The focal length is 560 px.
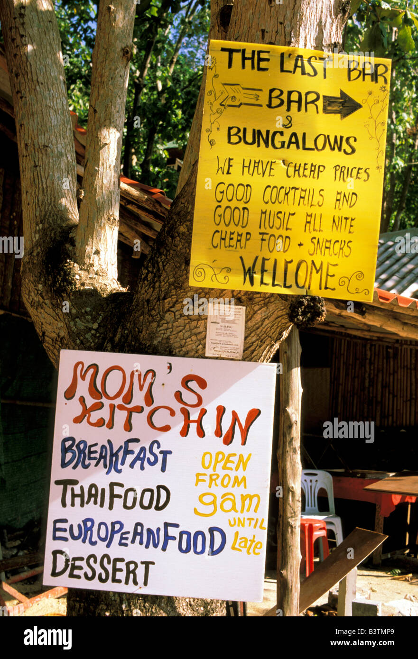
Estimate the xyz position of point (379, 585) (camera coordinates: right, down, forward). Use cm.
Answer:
(179, 269, 588)

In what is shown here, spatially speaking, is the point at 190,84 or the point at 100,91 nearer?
the point at 100,91

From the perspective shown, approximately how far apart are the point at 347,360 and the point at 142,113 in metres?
5.09

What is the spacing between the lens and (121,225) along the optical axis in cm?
491

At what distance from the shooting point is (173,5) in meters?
4.53

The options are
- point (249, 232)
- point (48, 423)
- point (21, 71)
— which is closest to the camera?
point (249, 232)

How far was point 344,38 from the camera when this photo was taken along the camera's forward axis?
24.9 ft

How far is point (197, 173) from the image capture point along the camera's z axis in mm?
2244

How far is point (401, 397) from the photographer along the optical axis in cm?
836

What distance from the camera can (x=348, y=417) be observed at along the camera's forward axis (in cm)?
870

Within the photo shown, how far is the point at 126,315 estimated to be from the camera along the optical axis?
239 cm

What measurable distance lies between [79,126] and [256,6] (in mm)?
2265

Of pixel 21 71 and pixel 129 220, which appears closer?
pixel 21 71

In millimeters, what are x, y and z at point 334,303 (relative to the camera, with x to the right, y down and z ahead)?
(934, -196, 4168)

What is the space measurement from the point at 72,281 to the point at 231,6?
1459mm

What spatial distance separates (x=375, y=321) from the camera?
496cm

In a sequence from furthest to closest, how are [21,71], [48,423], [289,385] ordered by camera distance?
1. [48,423]
2. [289,385]
3. [21,71]

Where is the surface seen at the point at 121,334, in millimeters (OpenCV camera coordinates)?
(-374, 19, 2393)

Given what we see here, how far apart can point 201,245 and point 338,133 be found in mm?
689

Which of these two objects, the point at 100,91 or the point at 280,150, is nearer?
the point at 280,150

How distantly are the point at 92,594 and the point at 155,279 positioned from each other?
132cm

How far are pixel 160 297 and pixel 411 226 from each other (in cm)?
1691

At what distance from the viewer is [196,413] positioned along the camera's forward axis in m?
2.27
